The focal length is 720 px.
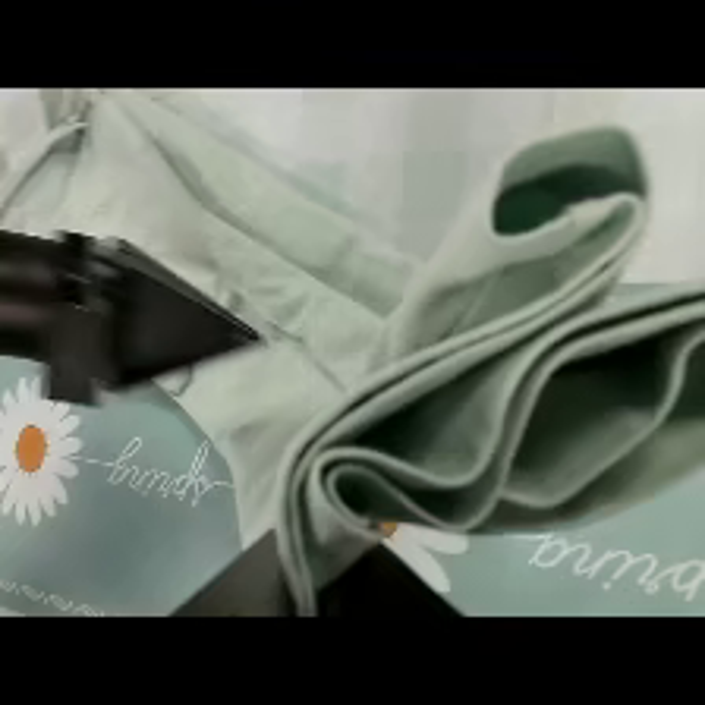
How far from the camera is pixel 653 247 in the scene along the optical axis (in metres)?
0.358

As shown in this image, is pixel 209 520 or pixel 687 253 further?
pixel 209 520

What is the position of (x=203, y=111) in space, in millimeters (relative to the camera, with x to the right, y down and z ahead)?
(-75, -203, 523)

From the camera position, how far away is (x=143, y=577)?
20.70 inches

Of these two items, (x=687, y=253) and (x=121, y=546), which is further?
(x=121, y=546)

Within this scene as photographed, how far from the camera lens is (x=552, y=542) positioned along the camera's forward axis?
37.7 centimetres

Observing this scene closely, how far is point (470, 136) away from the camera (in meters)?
0.411

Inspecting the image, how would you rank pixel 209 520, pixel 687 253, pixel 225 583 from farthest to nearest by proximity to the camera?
pixel 209 520
pixel 687 253
pixel 225 583

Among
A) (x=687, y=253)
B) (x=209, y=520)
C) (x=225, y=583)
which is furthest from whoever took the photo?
(x=209, y=520)

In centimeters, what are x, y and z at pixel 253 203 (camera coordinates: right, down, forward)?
(-3.6, -12.8, 48.7)

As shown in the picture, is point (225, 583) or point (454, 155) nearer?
point (225, 583)

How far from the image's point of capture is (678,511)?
34.6 cm

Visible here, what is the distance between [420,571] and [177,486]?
191 millimetres

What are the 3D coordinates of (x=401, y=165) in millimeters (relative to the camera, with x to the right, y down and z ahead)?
(57, -136, 434)

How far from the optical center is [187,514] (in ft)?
1.667

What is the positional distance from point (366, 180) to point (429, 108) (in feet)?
0.180

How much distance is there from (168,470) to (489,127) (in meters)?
0.310

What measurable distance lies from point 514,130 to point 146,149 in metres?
0.277

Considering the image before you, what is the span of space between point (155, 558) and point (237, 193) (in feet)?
0.870

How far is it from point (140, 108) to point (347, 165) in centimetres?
19.2

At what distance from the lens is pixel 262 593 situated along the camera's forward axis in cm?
13.7

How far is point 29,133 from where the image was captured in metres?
0.608

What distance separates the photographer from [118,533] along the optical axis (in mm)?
543
